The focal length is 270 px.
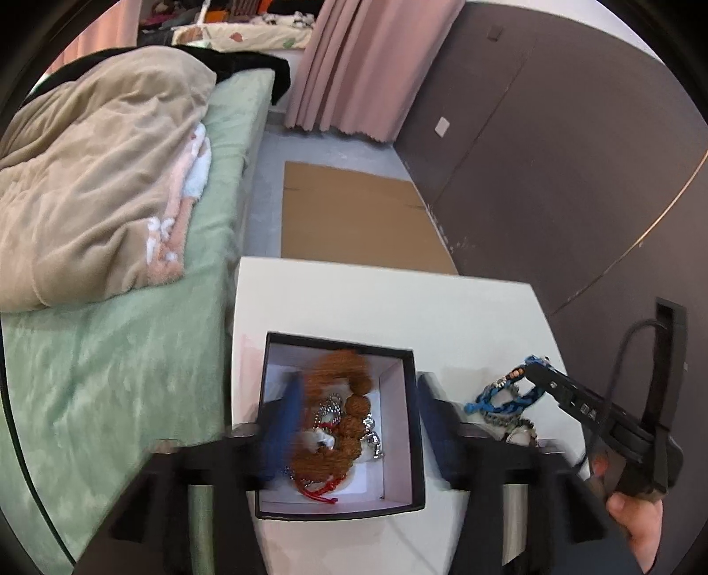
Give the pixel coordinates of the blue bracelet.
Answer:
(500,398)

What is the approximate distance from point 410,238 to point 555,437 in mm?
956

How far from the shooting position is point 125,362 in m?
0.170

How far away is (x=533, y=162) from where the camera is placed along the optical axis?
66.9 cm

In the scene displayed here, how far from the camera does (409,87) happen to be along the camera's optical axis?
3.702 ft

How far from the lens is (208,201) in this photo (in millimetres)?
299

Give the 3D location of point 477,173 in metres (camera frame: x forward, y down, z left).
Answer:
(0.928, -0.544, -0.491)

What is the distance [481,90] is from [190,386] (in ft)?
4.488

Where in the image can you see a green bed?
(110, 376)

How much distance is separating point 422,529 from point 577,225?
0.808 metres

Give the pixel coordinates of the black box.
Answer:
[413, 424]

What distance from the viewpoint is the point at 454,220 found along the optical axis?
3.565ft

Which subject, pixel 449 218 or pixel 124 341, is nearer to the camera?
pixel 124 341

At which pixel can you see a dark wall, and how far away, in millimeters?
(553, 155), 588 millimeters

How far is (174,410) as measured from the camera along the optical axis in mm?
171

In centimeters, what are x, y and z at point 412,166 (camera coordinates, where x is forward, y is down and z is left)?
(138.3, -80.4, -32.0)

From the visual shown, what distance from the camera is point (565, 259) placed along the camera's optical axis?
23.97 inches

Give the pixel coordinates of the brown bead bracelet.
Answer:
(343, 389)

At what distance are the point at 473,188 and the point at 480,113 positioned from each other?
35.7 cm

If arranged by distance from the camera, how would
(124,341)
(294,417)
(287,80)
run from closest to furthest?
(294,417), (124,341), (287,80)

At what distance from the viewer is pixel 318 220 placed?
0.987m

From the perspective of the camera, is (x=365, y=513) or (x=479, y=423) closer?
(x=365, y=513)
